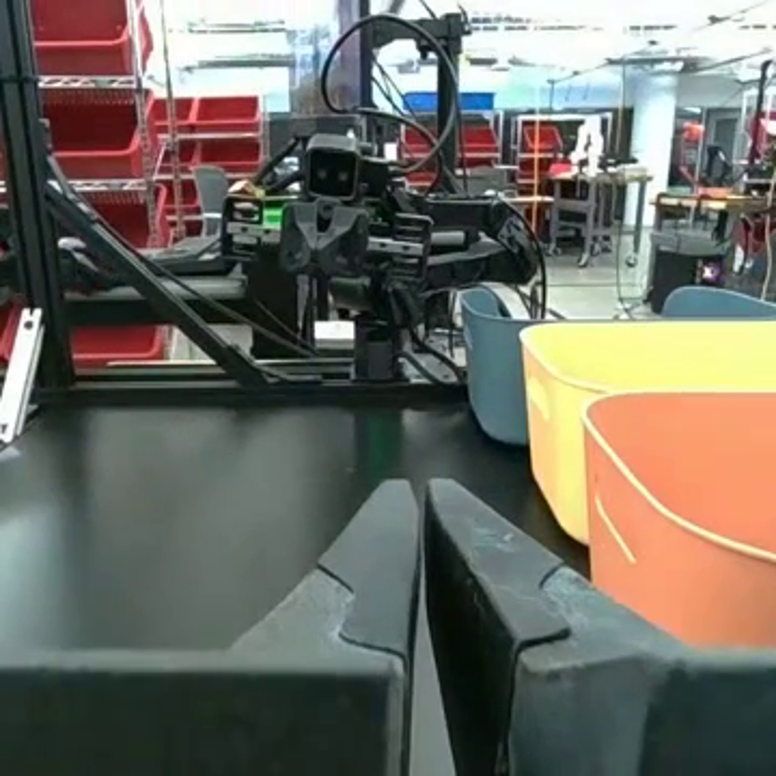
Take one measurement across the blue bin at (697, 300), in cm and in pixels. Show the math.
Real size: about 11.1 cm
Edges: (664, 302), (770, 302)
Size in pixels = 770 - 664 = 106 px
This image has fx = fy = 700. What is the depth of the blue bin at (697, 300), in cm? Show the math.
Distance = focal length * real size / size in pixels = 700 * 11.1 / 106 = 73.3 cm
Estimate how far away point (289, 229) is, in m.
0.587
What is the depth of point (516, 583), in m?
0.071
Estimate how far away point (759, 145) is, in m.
4.272
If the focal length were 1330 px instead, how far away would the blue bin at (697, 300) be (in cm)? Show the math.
Distance = focal length * real size / size in pixels = 1330 * 11.1 / 106 = 139.3 cm
